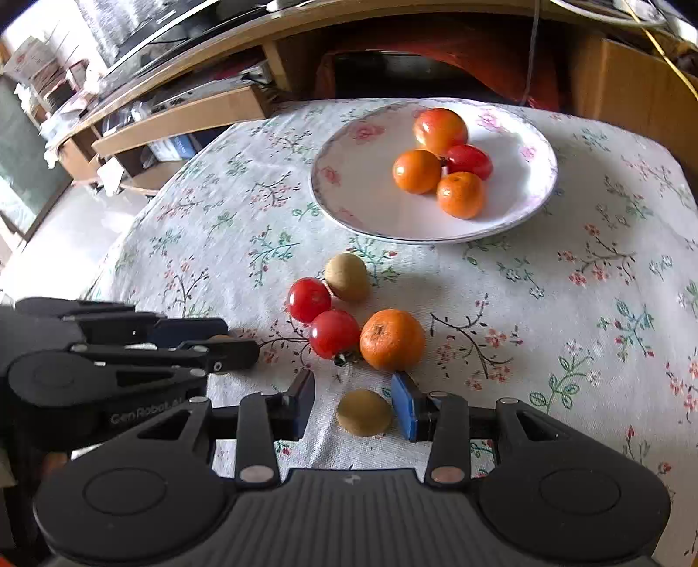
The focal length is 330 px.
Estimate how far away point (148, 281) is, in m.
0.258
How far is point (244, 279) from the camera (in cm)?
23.2
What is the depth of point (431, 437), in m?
0.094
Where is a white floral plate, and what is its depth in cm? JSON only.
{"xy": [354, 189], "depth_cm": 23.6}
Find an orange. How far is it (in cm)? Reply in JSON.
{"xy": [391, 343], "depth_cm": 15.2}
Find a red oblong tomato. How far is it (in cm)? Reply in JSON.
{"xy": [469, 158], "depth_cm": 19.9}
